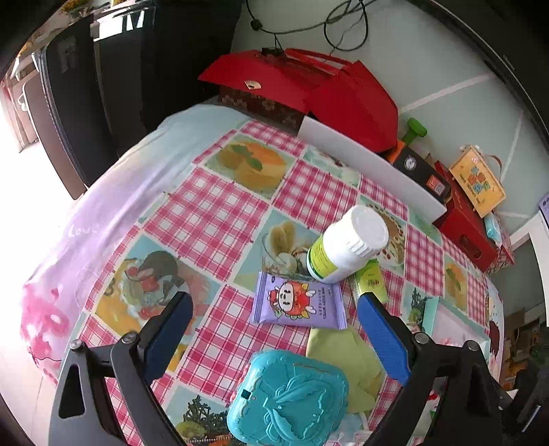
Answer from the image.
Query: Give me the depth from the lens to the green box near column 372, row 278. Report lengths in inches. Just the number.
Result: 10.0
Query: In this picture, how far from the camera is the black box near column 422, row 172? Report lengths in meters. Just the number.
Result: 0.369
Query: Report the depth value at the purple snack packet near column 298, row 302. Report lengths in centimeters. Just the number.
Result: 22.2
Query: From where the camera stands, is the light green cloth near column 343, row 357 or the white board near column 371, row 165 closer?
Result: light green cloth
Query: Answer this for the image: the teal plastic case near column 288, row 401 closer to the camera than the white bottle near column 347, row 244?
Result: yes
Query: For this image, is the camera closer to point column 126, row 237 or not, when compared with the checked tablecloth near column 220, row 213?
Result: yes
